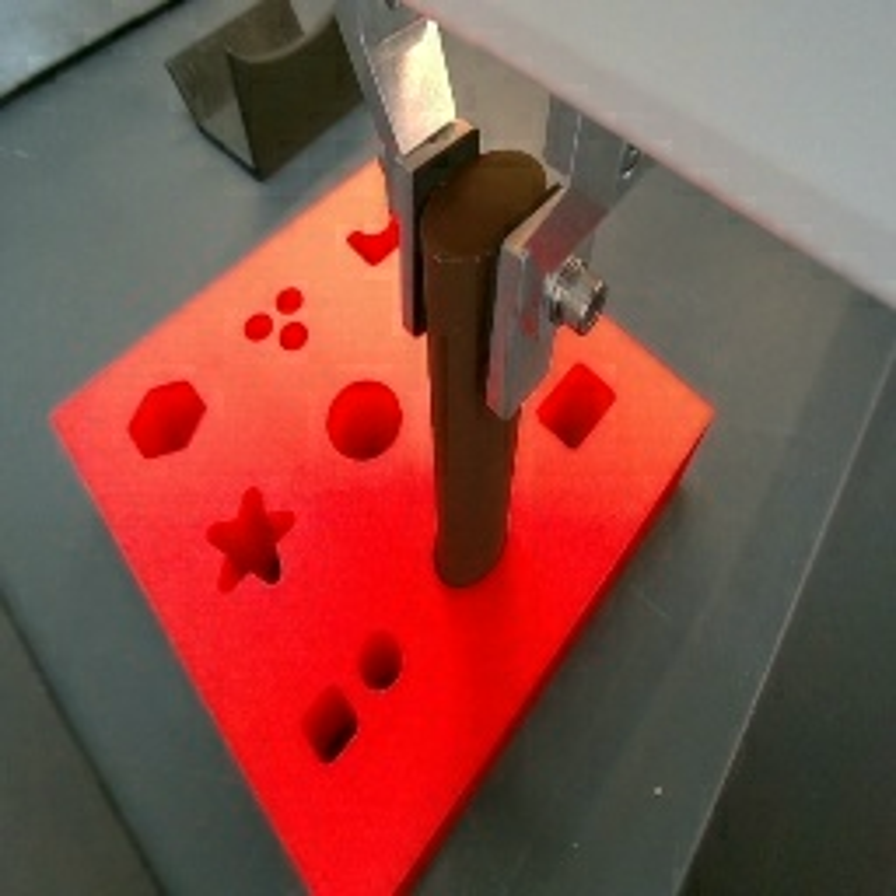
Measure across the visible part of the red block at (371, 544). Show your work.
Physical size ≈ 23.8 cm
Edges: (113, 368), (552, 668)
Apparent size = sqrt((552 - 113)^2 + (668 - 368)^2) = 532 px
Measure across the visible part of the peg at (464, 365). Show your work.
Physical size ≈ 13.1 cm
Edges: (434, 569), (497, 151)
Apparent size = sqrt((497 - 434)^2 + (569 - 151)^2) = 423 px
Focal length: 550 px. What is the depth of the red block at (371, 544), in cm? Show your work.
Distance from the camera = focal length * physical size / apparent size = 550 * 23.8 / 532 = 24.6 cm
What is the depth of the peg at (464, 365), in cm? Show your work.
Distance from the camera = focal length * physical size / apparent size = 550 * 13.1 / 423 = 17.0 cm
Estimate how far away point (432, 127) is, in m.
0.130
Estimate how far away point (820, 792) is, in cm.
20.1
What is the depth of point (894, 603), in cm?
22.7
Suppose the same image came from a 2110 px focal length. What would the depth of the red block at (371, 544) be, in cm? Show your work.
Distance from the camera = focal length * physical size / apparent size = 2110 * 23.8 / 532 = 94.4 cm
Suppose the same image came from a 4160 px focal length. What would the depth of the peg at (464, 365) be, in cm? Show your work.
Distance from the camera = focal length * physical size / apparent size = 4160 * 13.1 / 423 = 128.8 cm
